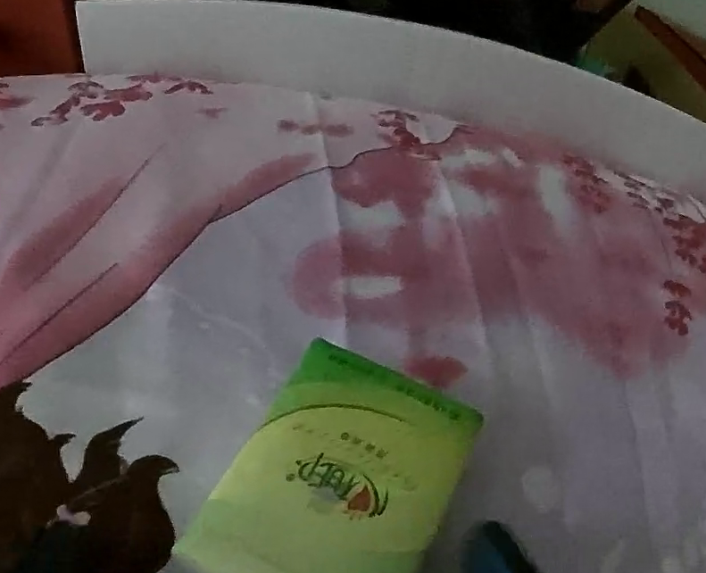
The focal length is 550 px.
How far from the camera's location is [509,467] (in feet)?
0.467

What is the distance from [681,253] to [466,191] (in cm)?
11.5

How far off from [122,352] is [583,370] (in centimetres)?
14.5

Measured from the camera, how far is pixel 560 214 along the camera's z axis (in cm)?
22.8

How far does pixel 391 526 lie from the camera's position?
0.103 meters

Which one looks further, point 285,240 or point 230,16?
point 230,16

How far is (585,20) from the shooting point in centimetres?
28.5

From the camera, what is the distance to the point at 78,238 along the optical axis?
0.559 ft

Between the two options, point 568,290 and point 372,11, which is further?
point 372,11

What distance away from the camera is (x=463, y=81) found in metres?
0.274

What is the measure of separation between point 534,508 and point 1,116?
0.274m

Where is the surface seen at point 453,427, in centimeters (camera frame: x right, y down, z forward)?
(2.4, 3.2, 12.3)

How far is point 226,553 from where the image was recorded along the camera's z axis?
0.094 metres

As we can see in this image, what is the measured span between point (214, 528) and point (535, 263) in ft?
0.501

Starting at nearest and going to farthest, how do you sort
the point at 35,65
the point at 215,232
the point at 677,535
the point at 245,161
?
the point at 677,535, the point at 215,232, the point at 245,161, the point at 35,65

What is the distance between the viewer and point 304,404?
0.119 m

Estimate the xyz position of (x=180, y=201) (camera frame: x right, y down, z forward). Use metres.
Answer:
(-0.061, -0.032, 0.190)

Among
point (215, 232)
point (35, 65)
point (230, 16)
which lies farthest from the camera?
point (35, 65)

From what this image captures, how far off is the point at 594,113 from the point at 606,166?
31 millimetres

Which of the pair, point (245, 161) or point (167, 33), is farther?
point (167, 33)

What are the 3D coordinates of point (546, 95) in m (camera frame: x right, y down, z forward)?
(0.107, -0.106, 0.275)

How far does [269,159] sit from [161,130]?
50mm

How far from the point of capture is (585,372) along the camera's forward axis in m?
0.171
